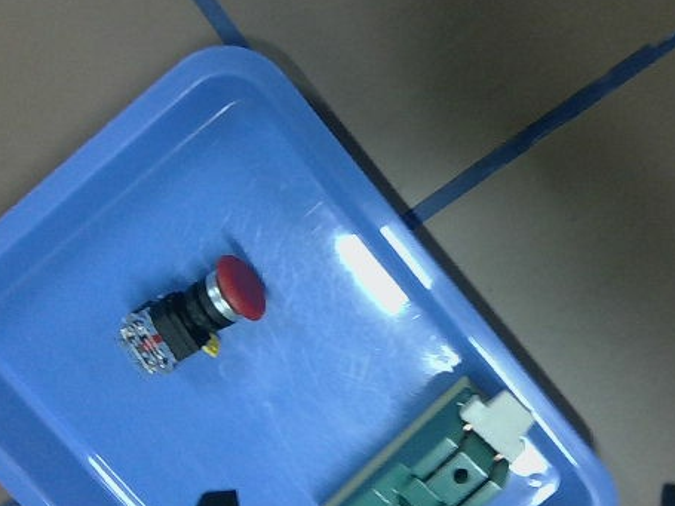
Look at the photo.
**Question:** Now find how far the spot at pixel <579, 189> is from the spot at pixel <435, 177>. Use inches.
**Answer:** approximately 2.8 inches

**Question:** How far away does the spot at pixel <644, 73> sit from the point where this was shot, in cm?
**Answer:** approximately 31.6 centimetres

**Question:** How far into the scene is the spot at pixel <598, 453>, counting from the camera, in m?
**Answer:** approximately 0.347 metres

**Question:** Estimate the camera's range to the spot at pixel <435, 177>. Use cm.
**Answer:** approximately 33.6 centimetres

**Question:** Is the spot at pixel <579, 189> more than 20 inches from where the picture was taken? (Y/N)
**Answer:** N

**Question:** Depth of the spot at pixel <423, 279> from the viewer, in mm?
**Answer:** approximately 321 millimetres

